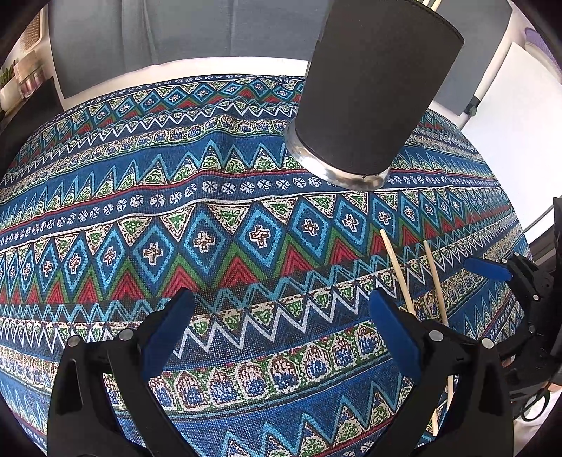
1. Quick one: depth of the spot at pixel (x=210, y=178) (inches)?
approximately 6.0 inches
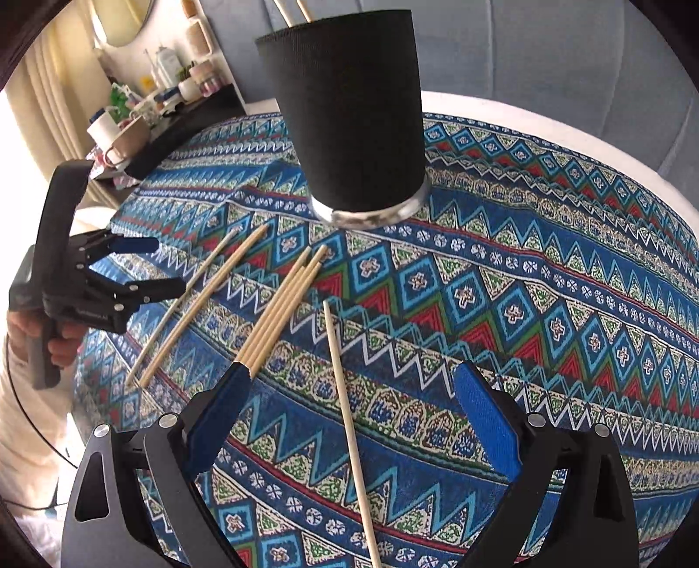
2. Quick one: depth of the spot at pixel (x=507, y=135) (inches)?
approximately 9.8 inches
